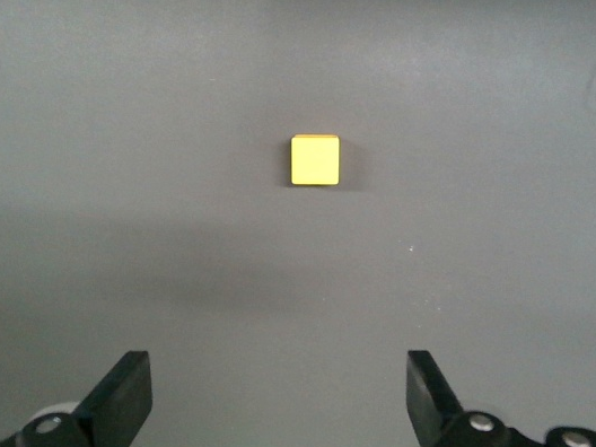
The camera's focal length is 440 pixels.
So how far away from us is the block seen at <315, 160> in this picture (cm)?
Roughly 46.5 centimetres
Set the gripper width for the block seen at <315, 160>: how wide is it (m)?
Roughly 0.054 metres
